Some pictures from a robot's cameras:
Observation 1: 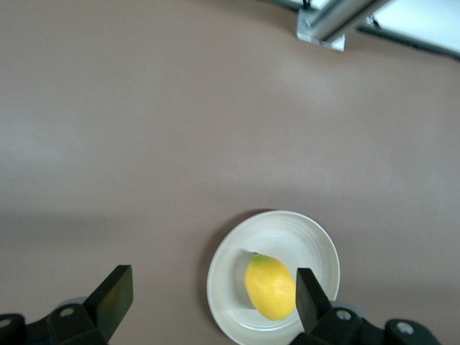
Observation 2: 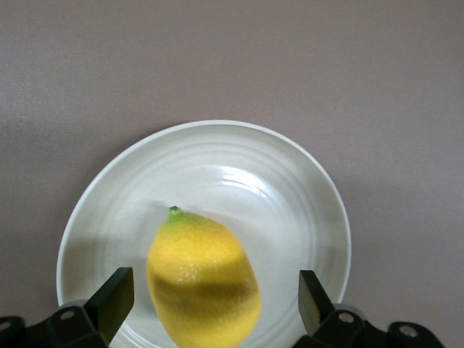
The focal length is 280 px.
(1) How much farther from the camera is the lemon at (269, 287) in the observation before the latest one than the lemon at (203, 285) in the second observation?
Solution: 199mm
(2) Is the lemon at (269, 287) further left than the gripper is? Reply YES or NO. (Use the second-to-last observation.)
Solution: NO
